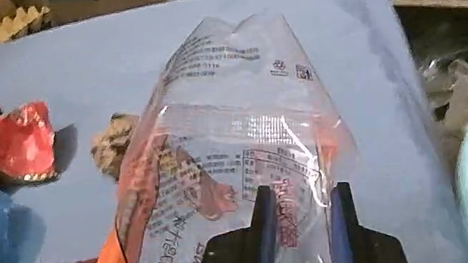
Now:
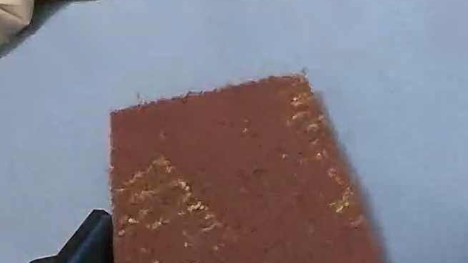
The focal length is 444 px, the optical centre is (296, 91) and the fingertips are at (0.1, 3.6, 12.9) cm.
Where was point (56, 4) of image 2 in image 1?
[12, 188]
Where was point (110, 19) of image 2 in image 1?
[42, 203]
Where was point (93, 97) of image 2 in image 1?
[27, 259]
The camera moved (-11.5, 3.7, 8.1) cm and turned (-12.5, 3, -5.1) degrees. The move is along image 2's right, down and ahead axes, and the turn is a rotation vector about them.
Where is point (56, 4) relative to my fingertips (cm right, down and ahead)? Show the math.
In image 1: (12, 188)
Lens distortion: too large to triangulate
Depth: about 20.8 cm
Right of the camera: about -12.8 cm
Down from the camera: about -4.6 cm
Offset = (right, down, depth) - fingertips = (-12.8, -4.6, 20.8) - (0.1, 3.6, 12.9) = (-12.9, -8.2, 7.9) cm
Between the fingers? no
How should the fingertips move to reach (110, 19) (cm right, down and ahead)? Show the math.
In image 1: (42, 203)
Lens distortion: too large to triangulate
Depth: about 19.4 cm
Right of the camera: about -8.8 cm
Down from the camera: about -3.4 cm
Offset = (right, down, depth) - fingertips = (-8.8, -3.4, 19.4) - (0.1, 3.6, 12.9) = (-8.9, -7.0, 6.5) cm
Between the fingers? no
